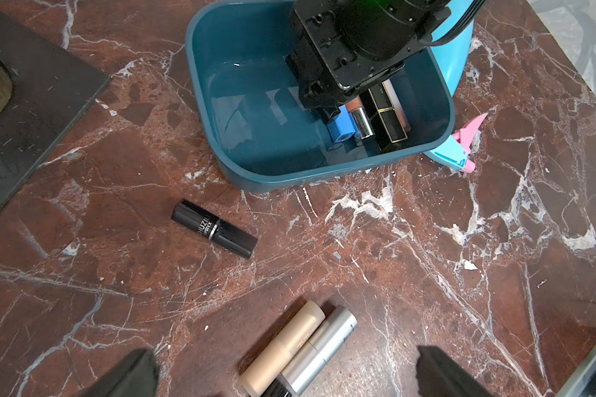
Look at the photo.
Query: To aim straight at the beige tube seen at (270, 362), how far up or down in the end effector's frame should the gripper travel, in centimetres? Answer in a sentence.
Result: Aligning the fingers with the beige tube seen at (270, 362), as seen in the wrist camera, takes a vertical move of 12.5 centimetres down.
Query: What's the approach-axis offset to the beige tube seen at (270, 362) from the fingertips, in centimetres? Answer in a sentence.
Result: The gripper's remaining advance to be level with the beige tube seen at (270, 362) is 8.8 centimetres.
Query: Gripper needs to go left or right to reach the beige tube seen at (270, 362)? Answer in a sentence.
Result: Relative to my fingers, the beige tube seen at (270, 362) is on my left.
